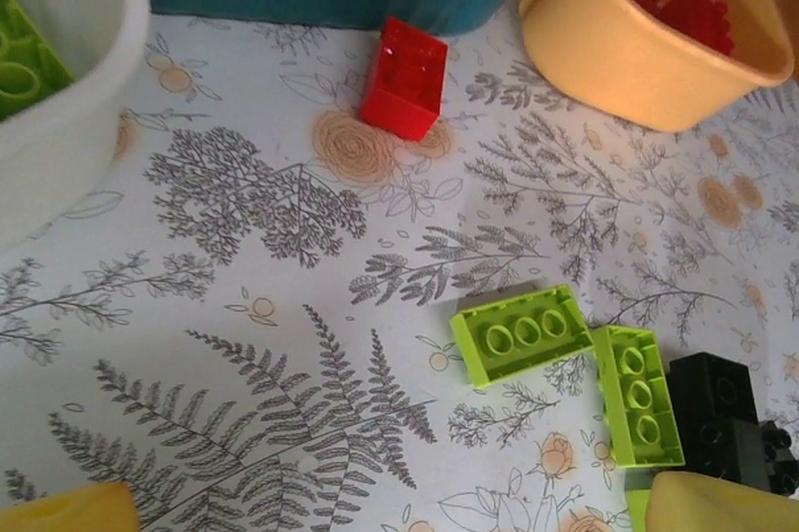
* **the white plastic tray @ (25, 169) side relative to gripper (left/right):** left
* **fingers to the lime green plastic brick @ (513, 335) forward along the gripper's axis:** 4.8 inches
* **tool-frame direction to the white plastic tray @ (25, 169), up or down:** up
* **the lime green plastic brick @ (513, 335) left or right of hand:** right
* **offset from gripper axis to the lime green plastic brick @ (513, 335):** 2.1 inches right, then 1.2 inches down
